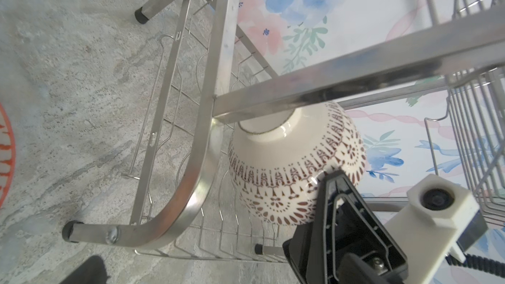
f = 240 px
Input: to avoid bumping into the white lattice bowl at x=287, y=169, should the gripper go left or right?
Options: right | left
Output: left
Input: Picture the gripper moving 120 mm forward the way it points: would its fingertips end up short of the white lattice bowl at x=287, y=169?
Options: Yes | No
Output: No
